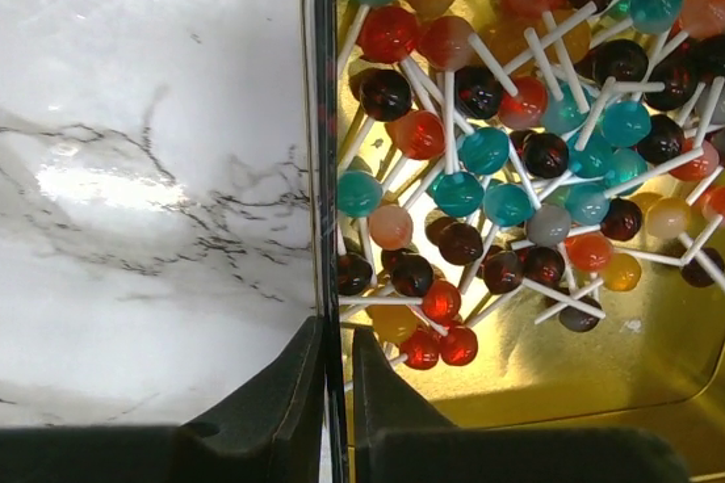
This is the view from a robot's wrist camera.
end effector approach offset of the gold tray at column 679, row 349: 1.2 inches
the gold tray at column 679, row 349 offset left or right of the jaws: Right by 5.4 inches
